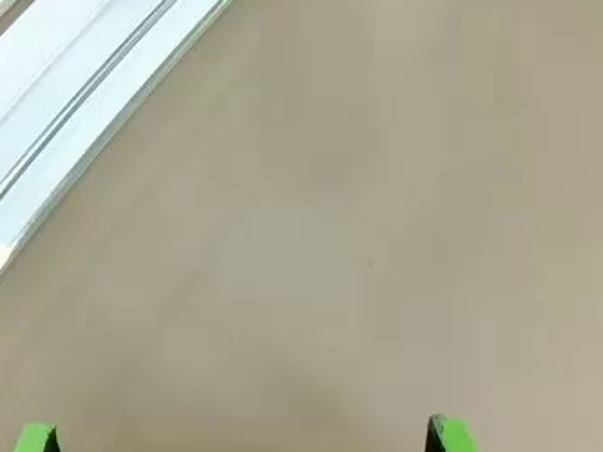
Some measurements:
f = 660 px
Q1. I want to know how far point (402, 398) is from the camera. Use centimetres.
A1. about 26.0 centimetres

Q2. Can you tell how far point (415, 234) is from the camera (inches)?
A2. about 10.9 inches

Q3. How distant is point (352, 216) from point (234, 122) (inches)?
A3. about 2.4 inches

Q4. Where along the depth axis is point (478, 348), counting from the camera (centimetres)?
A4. about 27.2 centimetres

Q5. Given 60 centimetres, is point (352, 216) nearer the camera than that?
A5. yes

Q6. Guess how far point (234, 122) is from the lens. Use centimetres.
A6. about 26.7 centimetres

